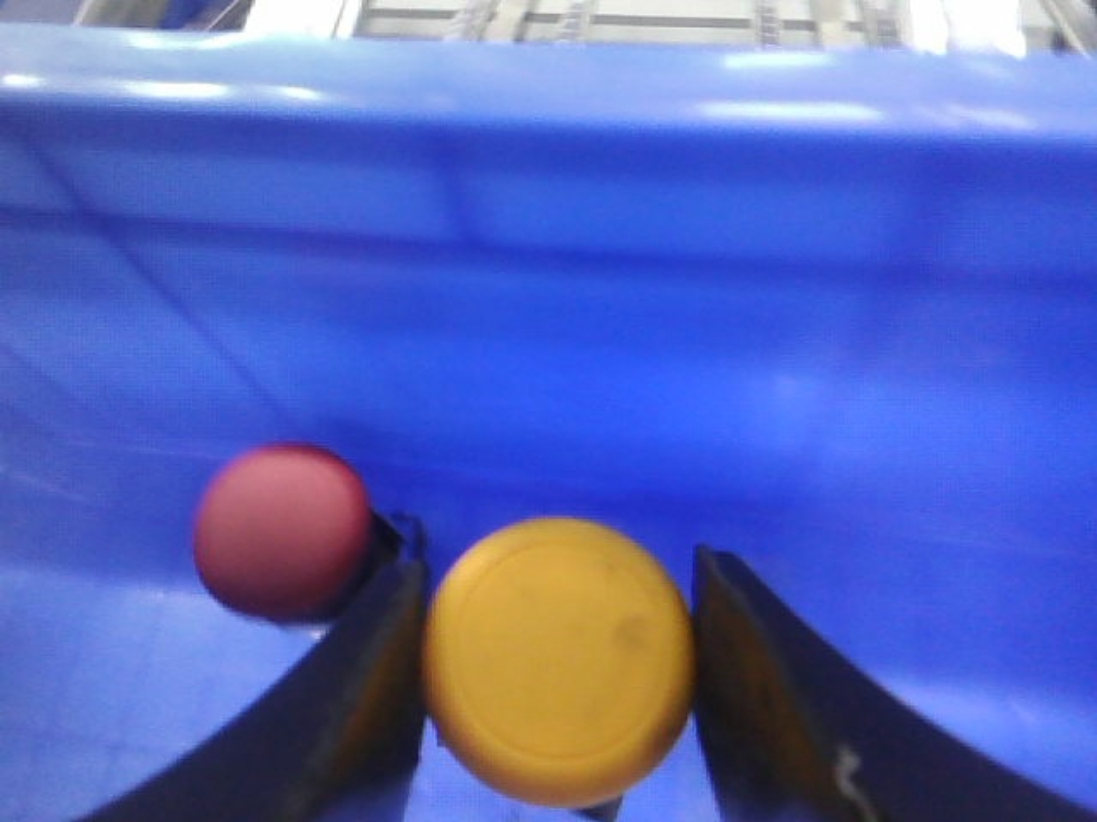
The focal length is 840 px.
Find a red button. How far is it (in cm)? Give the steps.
Pixel: (280, 530)
Edges: (241, 612), (323, 448)
Size in pixels = sqrt((323 - 241)^2 + (612 - 448)^2) = 183 px
Physical size: about 3.8 cm
Distance = focal length * physical size / size in pixels = 840 * 3.8 / 183 = 17.4 cm
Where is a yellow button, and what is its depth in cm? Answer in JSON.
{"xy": [559, 660], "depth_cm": 10.8}
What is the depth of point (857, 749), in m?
0.070
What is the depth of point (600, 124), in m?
0.114
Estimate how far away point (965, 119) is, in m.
0.109
